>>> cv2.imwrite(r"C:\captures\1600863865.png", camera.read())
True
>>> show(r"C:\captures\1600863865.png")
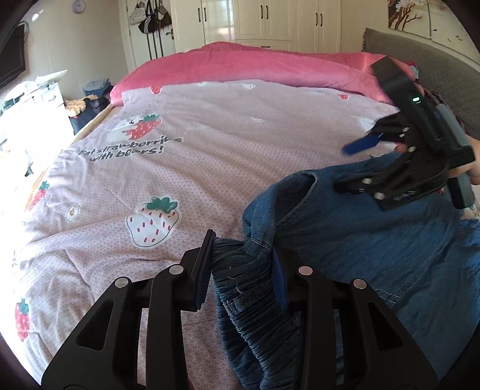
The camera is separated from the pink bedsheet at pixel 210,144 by 0.281 metres.
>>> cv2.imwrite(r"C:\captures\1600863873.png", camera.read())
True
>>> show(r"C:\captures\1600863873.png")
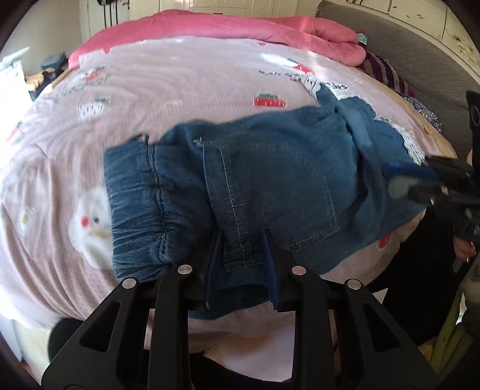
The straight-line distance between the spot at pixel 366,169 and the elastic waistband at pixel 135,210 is 0.221 metres.
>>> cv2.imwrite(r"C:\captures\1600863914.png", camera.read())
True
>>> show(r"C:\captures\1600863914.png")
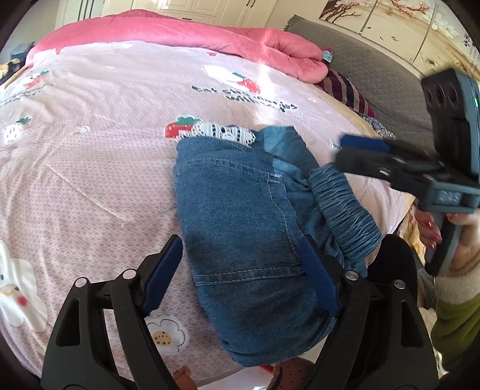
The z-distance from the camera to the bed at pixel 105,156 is 0.153 metres.
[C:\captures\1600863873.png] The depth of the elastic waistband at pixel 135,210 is 0.093 metres.
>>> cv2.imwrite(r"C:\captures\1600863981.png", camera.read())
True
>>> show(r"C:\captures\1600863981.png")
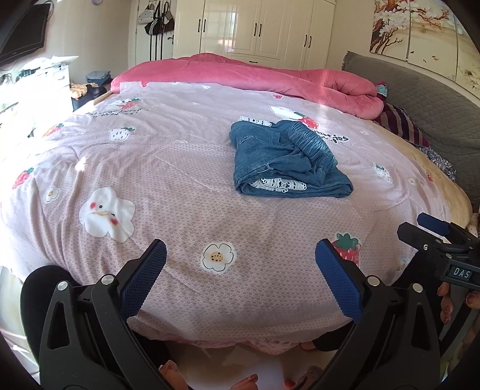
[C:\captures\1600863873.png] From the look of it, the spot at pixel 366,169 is 0.173 metres from the camera.
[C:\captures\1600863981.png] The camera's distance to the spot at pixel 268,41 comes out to 2.026 metres.
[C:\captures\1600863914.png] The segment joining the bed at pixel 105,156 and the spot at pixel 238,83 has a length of 0.348 metres.
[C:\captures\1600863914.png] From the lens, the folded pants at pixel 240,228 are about 0.119 metres away.
